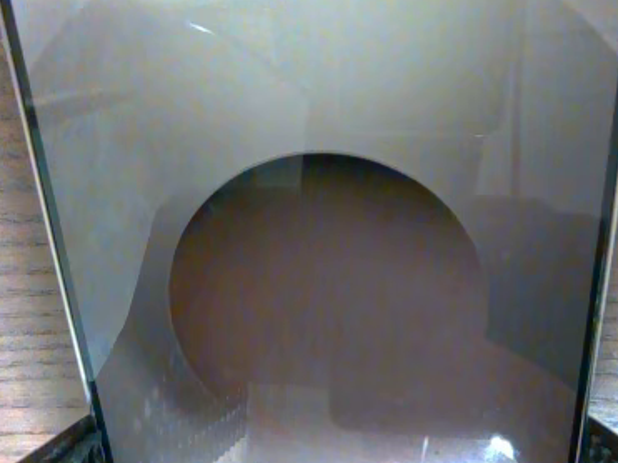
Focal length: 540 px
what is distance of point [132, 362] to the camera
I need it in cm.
9.1 centimeters.
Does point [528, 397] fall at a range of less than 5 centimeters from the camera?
No.
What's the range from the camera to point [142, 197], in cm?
8.3 centimeters.
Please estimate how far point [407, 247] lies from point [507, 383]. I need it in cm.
2.9 centimeters.
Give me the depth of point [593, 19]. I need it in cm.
7.0 centimeters.
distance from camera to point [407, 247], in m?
0.081 meters.
